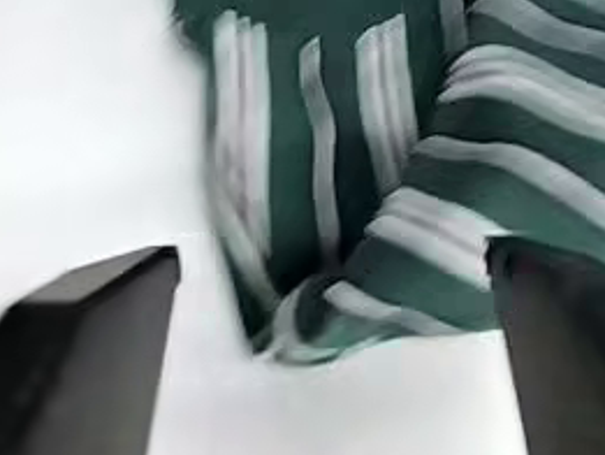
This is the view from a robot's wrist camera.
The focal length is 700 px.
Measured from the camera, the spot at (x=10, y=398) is 7 centimetres away.
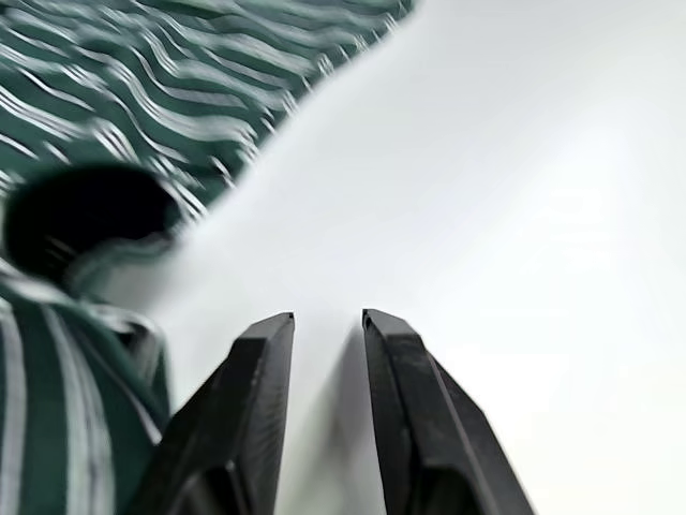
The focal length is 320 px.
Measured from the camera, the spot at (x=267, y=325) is 8 centimetres away.
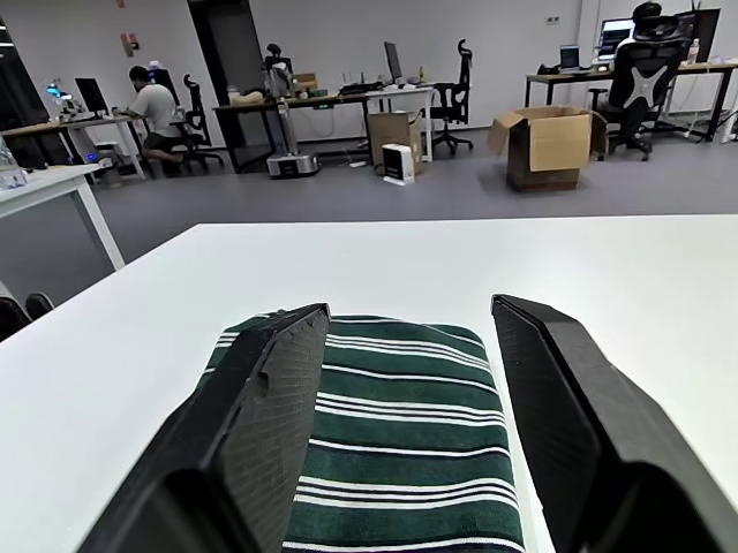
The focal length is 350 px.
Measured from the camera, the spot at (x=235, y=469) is 6 centimetres away.
